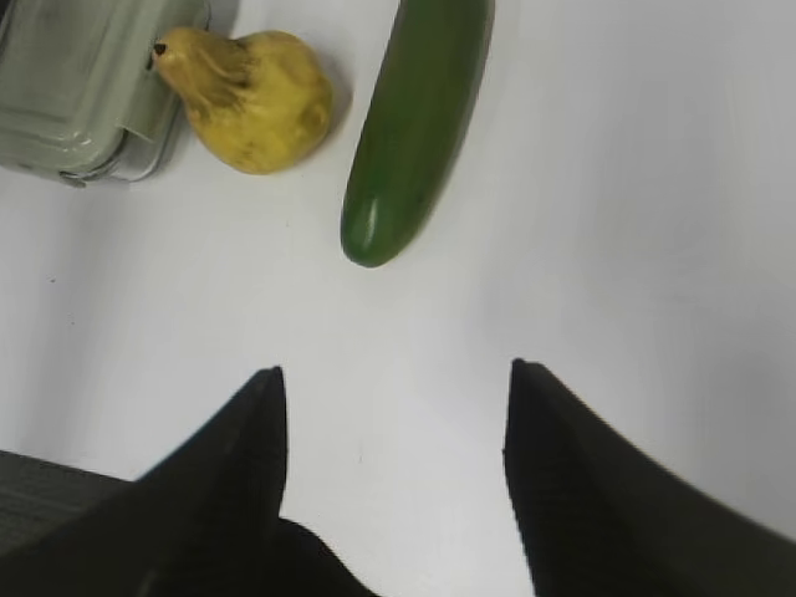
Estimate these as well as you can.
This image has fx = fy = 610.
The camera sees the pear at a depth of 29.0 cm.
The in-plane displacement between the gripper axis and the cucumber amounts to 1.4 cm to the right and 1.8 cm up.
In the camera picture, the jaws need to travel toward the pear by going up.
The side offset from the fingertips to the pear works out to 6.2 cm to the left.
